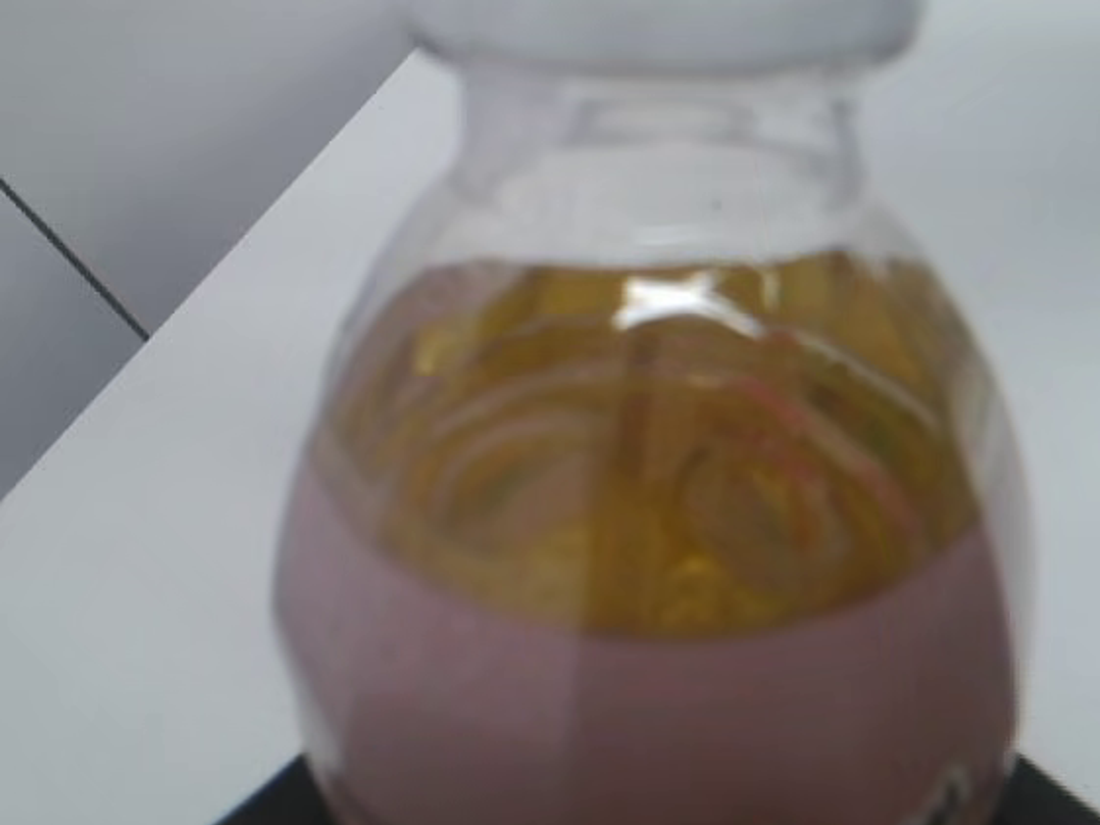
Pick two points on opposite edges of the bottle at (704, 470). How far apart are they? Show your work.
True span ≈ 25.5 cm
Opposite edges: (300, 470), (1018, 470)
Span in the image = 1018 - 300 = 718 px
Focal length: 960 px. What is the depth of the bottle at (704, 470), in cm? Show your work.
Distance from the camera = focal length · true span / span in the image = 960 · 25.5 / 718 = 34.1 cm
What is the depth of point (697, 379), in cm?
33.7
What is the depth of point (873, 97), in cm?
41.9
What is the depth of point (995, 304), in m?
0.322
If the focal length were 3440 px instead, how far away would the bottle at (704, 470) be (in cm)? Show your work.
Distance from the camera = focal length · true span / span in the image = 3440 · 25.5 / 718 = 122.2 cm
